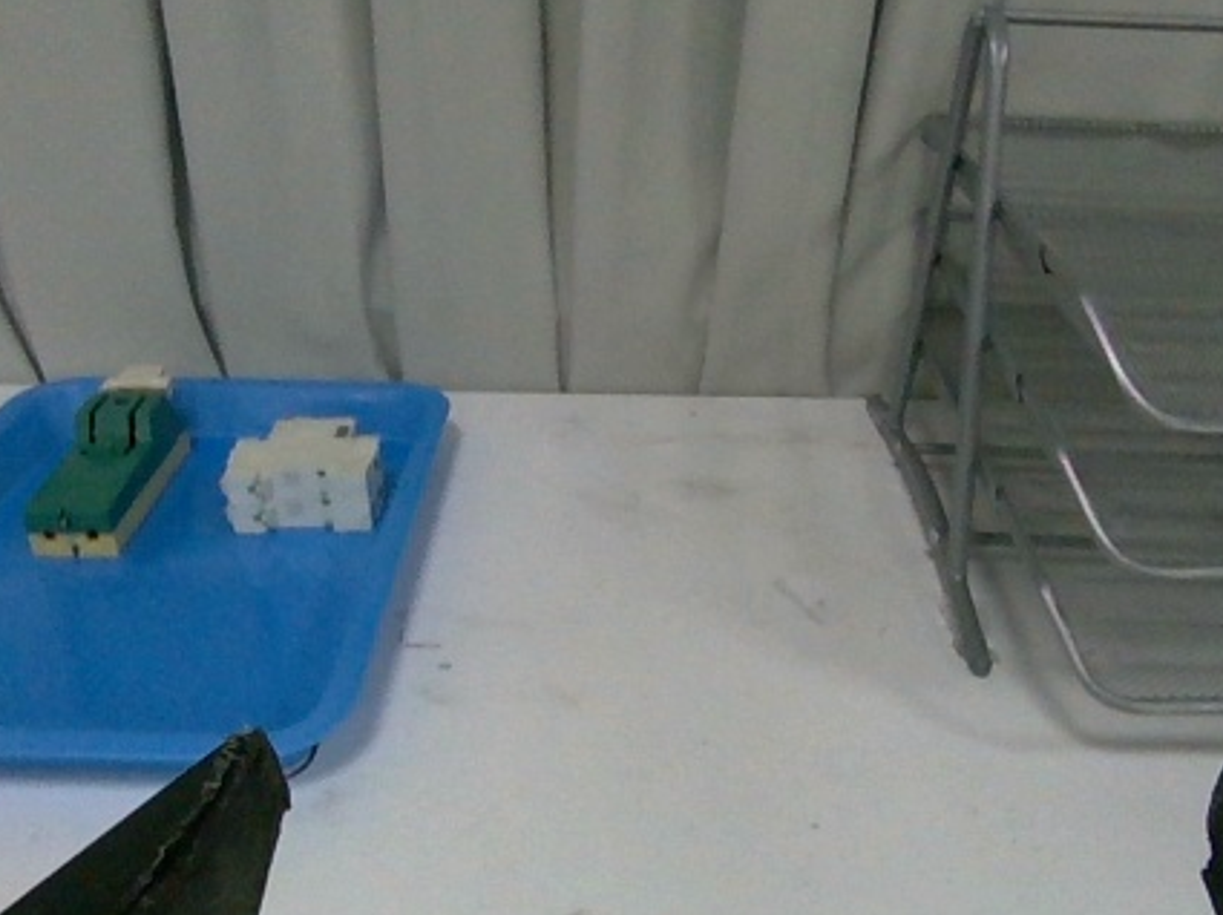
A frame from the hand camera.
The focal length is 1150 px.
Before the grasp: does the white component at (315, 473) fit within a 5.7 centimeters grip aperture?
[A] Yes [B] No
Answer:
B
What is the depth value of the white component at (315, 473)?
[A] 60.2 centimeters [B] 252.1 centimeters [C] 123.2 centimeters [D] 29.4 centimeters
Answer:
A
